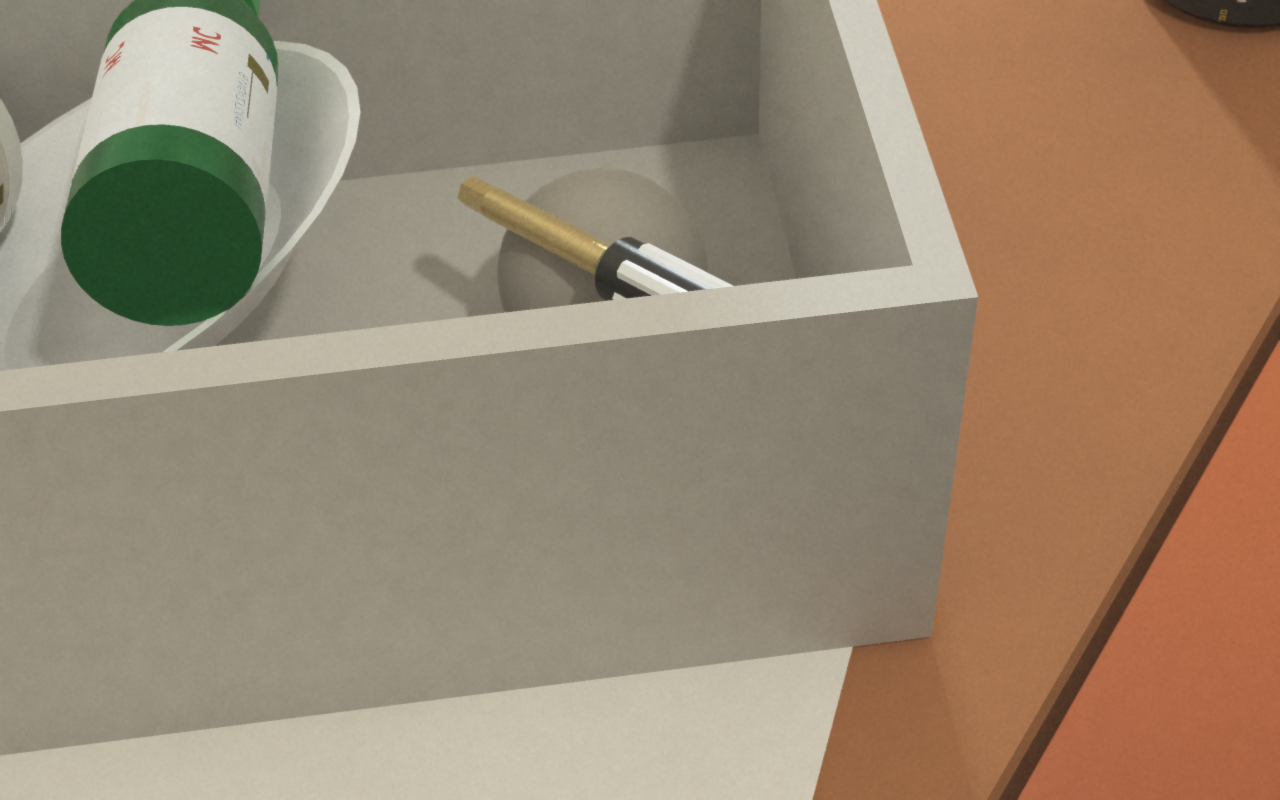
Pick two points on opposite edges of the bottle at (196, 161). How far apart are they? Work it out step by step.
Actual size ≈ 4.1 cm
Edge pixels: (79, 150), (269, 168)
Apparent size = sqrt((269 - 79)^2 + (168 - 150)^2) = 191 px
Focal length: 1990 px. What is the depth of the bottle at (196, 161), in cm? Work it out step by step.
Distance = focal length * actual size / apparent size = 1990 * 4.1 / 191 = 42.7 cm
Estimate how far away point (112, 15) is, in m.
0.551
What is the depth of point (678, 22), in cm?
57.8
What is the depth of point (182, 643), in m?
0.455
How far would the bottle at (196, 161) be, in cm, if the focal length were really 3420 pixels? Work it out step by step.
Distance = focal length * actual size / apparent size = 3420 * 4.1 / 191 = 73.4 cm
